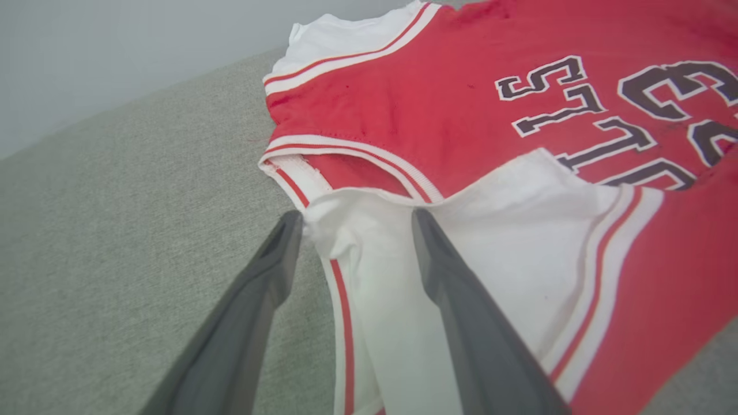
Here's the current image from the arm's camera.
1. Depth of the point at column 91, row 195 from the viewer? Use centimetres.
~19.9cm.
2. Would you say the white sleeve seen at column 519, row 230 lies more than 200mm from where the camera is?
No.
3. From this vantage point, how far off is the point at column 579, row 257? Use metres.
~0.122m.
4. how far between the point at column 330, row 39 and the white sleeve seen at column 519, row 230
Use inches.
~9.5in.
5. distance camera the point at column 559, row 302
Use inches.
~4.6in.
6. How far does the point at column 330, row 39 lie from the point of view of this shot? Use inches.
~10.5in.
